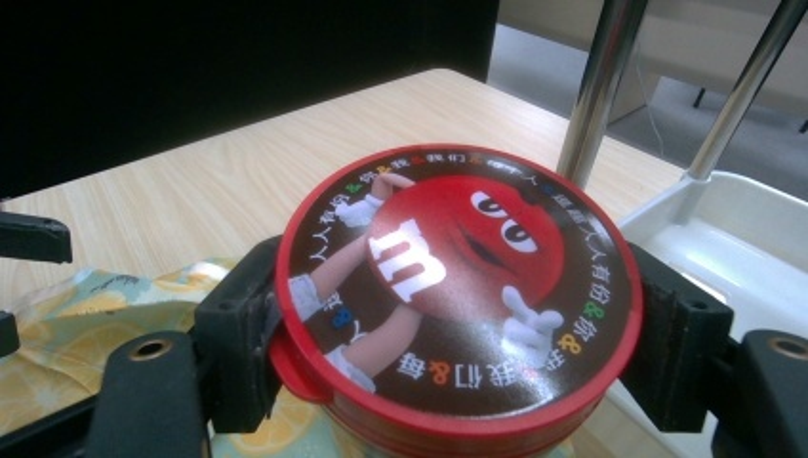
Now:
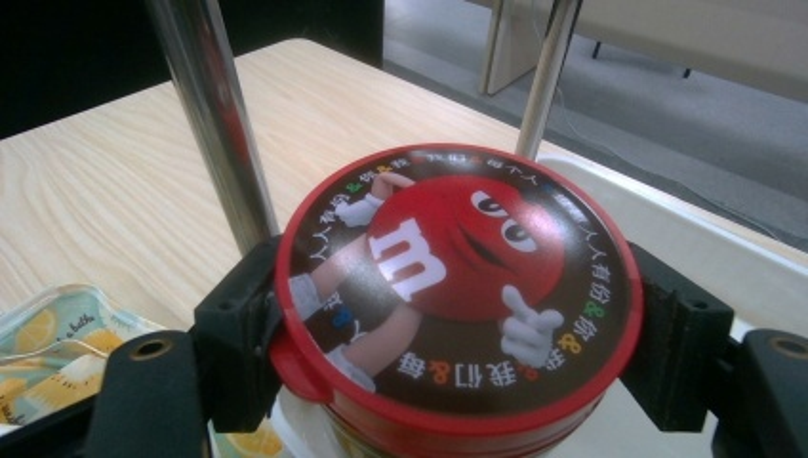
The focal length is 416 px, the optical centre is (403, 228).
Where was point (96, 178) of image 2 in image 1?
[299, 166]
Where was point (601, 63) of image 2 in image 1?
[703, 113]
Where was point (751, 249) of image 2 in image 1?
out of view
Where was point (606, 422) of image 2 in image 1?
hidden
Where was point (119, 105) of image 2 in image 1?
[306, 112]
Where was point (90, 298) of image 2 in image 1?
hidden
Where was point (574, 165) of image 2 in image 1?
[747, 183]
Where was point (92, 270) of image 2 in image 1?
hidden
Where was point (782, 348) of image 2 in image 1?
on the gripper
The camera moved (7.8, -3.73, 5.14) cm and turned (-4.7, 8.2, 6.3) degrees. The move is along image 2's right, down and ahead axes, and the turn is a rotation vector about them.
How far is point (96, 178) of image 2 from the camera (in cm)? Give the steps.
Same point in image 1: (299, 166)
Lens distortion: small
With the camera's turn undone = (299, 166) rotated by (4.7, -8.2, -6.3) degrees = (222, 143)
Disparity in x = 222 − 96 = 126 px
Pixels from centre = 222 − 403 = -181 px
Depth = (focal length × move right − pixels from centre × move ahead) / disparity = (416 × 7.8 − (-181) × 5.14) / 126 = (3244.8 − (-930.34)) / 126 = 4175.14 / 126 = 33.1 cm
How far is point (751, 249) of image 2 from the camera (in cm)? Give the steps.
Same point in image 1: out of view, so can't triangulate
Depth ≈ 20.2 cm
